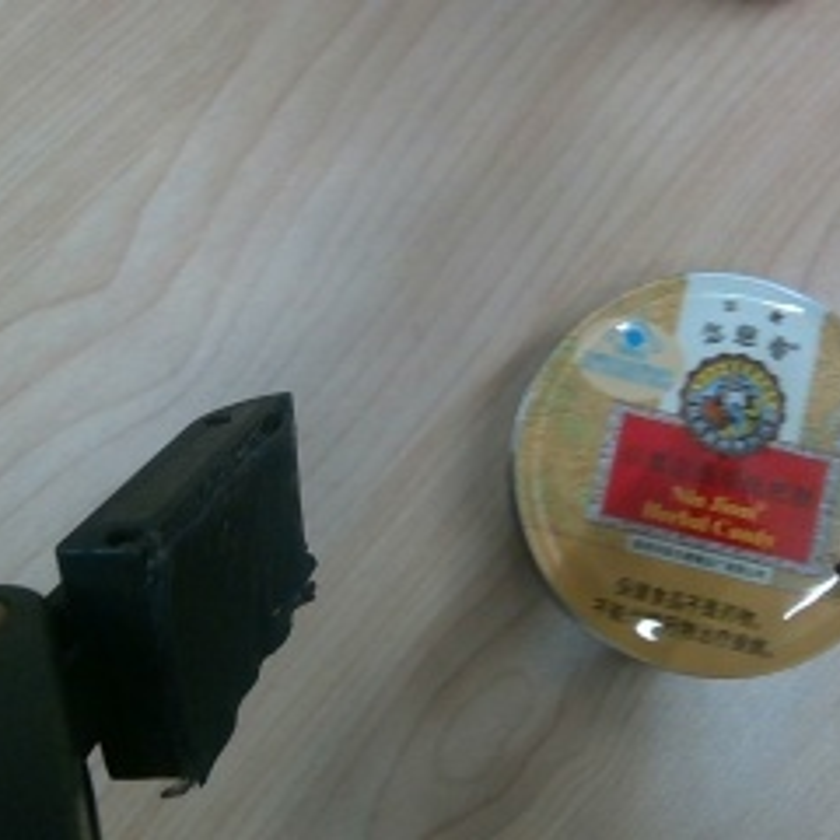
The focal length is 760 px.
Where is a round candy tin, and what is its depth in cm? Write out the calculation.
Location: (705, 390)
Opposite edges: (670, 667), (726, 276)
Size in pixels = √((726 - 670)² + (667 - 276)²) = 395 px
Real size ≈ 6.8 cm
Distance = focal length × real size / size in pixels = 760 × 6.8 / 395 = 13.1 cm
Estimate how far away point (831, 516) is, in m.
0.129
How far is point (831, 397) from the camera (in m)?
0.131
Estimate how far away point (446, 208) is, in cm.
16.1
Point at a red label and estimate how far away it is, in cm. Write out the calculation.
Location: (733, 498)
Opposite edges: (610, 462), (820, 513)
Size in pixels = √((820 - 610)² + (513 - 462)²) = 216 px
Real size ≈ 3.7 cm
Distance = focal length × real size / size in pixels = 760 × 3.7 / 216 = 13.0 cm
